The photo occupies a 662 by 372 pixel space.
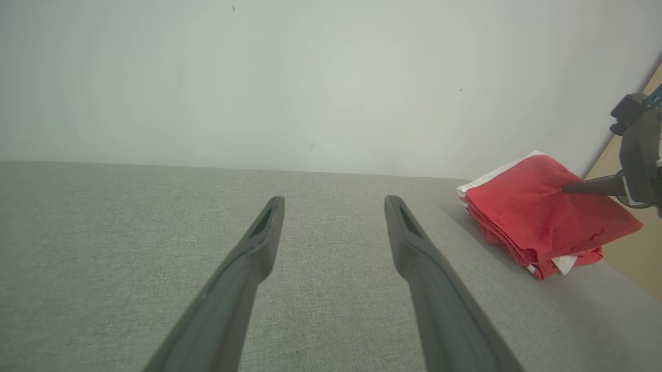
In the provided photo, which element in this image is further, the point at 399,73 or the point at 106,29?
the point at 399,73

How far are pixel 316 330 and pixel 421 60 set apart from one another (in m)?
0.626

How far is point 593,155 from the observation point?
103.5 centimetres

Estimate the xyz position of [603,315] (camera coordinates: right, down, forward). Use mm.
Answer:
(349, 153, 296)

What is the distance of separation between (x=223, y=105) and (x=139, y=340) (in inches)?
17.75

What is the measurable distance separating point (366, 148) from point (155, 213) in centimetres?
50.5

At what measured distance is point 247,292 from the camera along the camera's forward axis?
0.073 metres

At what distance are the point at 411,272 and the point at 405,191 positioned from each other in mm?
399

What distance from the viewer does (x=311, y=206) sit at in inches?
13.68

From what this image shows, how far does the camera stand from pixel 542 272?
319 millimetres

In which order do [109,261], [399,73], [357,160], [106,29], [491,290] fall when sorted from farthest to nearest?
[357,160]
[399,73]
[106,29]
[491,290]
[109,261]

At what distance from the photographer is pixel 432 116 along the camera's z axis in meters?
0.675

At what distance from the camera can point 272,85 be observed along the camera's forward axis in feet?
1.690

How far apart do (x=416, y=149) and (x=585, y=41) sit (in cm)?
64.2

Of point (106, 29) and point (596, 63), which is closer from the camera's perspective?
point (106, 29)

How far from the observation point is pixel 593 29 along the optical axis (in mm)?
698

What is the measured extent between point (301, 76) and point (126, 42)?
31.3 centimetres

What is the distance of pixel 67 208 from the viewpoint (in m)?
0.251

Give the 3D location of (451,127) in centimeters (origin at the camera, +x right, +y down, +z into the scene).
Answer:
(34.8, -20.0, 71.6)

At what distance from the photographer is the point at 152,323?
17.6 centimetres

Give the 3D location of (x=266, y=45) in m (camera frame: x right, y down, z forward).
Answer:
(-0.126, -0.294, 0.475)

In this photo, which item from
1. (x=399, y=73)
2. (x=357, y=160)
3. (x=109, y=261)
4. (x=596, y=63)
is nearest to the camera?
(x=109, y=261)

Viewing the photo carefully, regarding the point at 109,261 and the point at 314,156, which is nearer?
the point at 109,261
